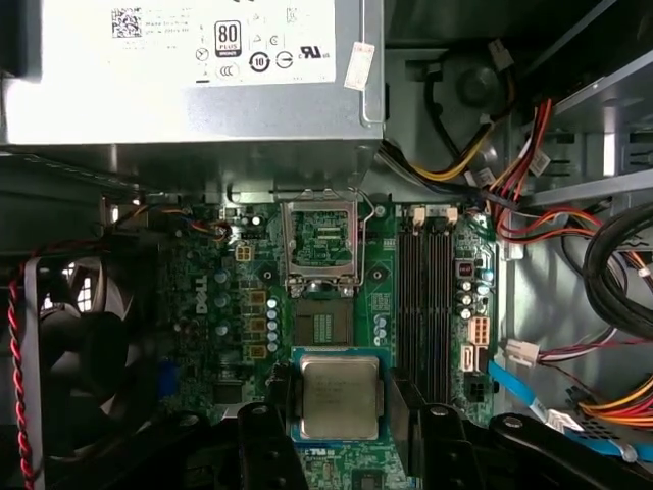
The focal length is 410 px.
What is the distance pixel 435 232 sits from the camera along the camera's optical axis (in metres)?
0.266

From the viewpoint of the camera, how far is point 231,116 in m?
0.134

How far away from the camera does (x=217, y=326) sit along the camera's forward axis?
0.280 m

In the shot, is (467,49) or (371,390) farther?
(467,49)

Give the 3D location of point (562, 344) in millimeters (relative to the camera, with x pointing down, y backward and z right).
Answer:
(66, -290, 172)

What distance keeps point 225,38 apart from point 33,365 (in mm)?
127

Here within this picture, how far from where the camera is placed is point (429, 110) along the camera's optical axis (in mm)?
280

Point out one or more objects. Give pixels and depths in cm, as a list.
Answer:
- green board [214,307]: 28.0 cm
- fan [82,347]: 16.9 cm
- grey power-supply box [194,92]: 13.4 cm
- socket [320,324]: 27.6 cm
- cpu [340,397]: 15.4 cm

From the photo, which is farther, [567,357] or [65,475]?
[567,357]

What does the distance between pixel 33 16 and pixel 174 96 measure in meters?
0.054

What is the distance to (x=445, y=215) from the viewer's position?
272 millimetres

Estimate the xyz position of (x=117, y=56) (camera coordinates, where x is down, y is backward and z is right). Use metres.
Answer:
(-0.066, -0.134, -0.069)

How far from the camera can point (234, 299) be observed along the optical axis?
279mm

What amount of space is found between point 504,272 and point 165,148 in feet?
0.770

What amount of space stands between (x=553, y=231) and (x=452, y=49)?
0.460ft

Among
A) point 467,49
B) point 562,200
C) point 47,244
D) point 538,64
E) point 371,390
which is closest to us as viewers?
point 371,390

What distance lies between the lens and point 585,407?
0.253 meters

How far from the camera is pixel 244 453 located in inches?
3.50
